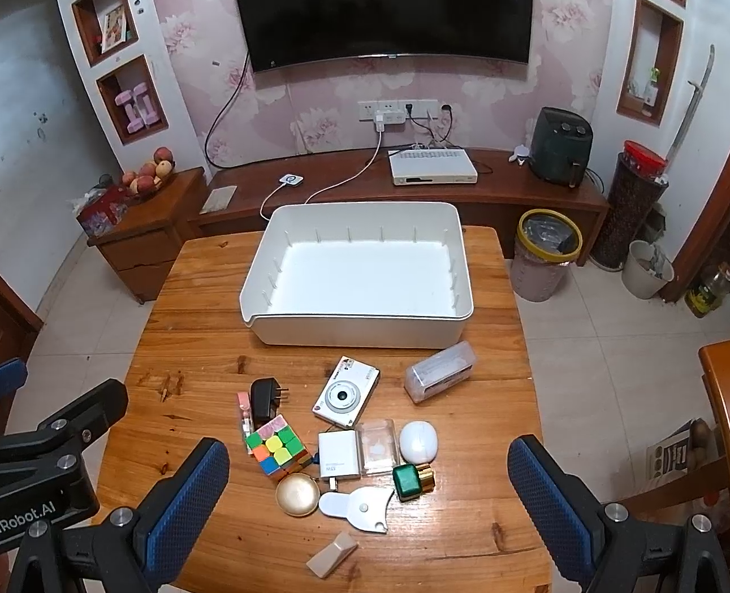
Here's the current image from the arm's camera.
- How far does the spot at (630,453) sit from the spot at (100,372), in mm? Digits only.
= 2175
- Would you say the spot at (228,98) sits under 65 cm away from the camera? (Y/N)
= N
